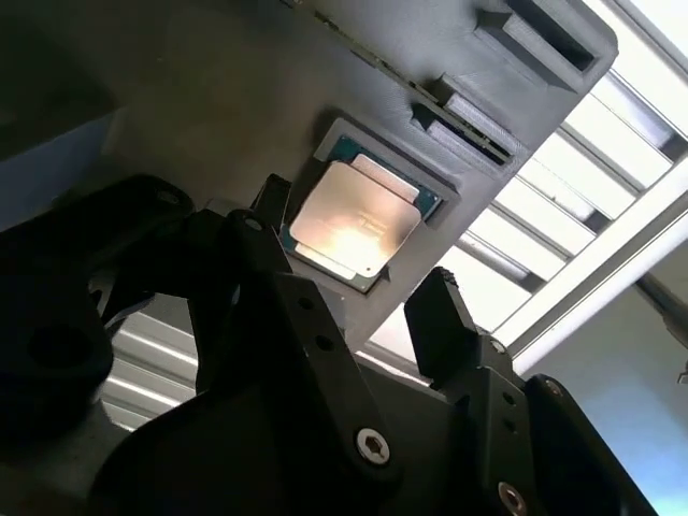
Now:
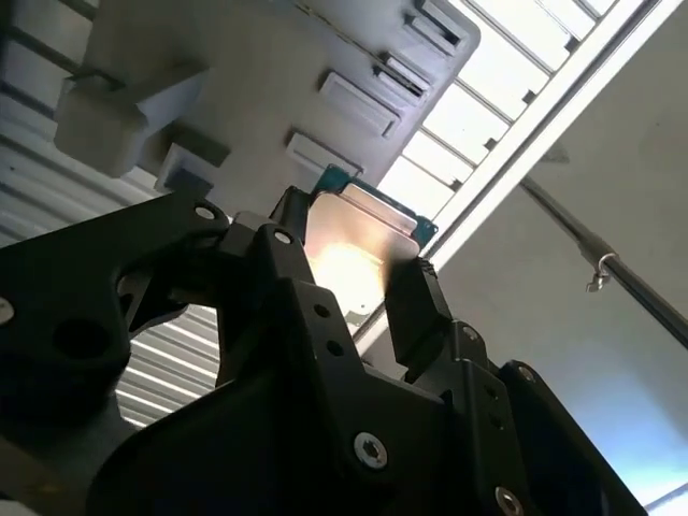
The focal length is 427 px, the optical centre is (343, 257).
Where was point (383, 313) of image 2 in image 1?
hidden
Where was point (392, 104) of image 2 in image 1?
[445, 170]
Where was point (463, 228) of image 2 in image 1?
[542, 343]
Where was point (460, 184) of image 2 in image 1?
[543, 282]
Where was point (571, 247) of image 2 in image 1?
hidden
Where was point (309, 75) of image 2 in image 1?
[298, 120]
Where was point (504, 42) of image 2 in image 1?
[652, 60]
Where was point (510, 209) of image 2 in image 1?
hidden
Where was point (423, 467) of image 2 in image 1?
on the gripper
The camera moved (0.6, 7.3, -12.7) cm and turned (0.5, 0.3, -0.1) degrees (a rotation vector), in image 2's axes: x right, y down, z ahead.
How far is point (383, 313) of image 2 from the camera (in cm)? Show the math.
Match in image 1: hidden, so can't triangulate
Estimated depth ≈ 40.0 cm
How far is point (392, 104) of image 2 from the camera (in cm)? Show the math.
Match in image 1: (445, 170)
Lens distortion: small
Corrected for the turn = (445, 170) rotated by (-0.5, -0.3, 0.1) degrees = (443, 174)
Shift in y = 174 - 104 = 70 px
Pixels from centre = 174 - 257 = -83 px
Depth = (focal length · move down - pixels from centre · move ahead) / shift = (427 · 7.3 - (-83) · (-12.7)) / 70 = (3117.1 - 1054.1) / 70 = 2063 / 70 = 29.5 cm
